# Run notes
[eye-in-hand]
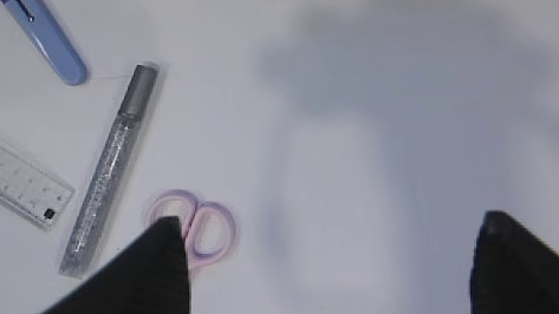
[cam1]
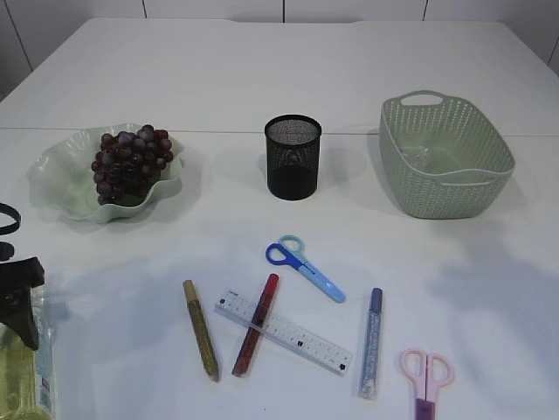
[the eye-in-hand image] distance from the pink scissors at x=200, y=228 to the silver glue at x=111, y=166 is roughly 6.3 cm
